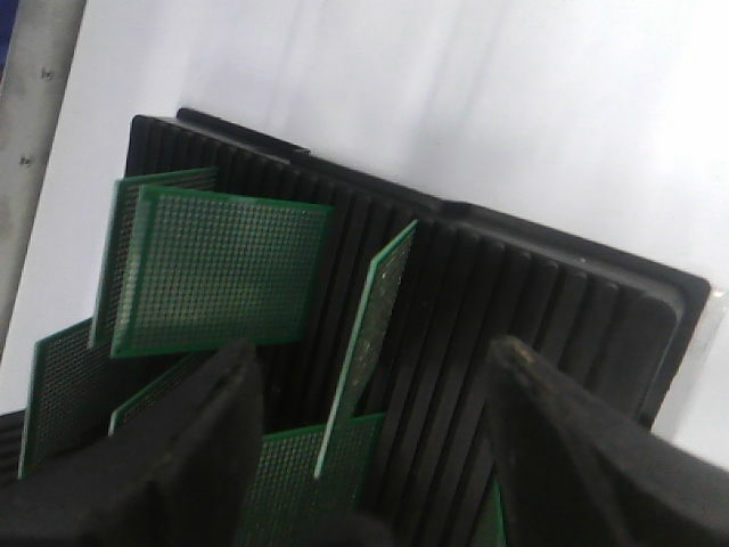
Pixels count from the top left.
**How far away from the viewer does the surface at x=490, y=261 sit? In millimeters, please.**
196 mm

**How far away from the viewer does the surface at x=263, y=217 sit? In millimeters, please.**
210 mm

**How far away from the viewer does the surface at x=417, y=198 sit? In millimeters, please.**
226 mm

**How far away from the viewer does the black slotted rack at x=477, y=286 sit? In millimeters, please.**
199 mm

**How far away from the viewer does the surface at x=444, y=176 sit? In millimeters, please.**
243 mm

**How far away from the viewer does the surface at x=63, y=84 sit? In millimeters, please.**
374 mm

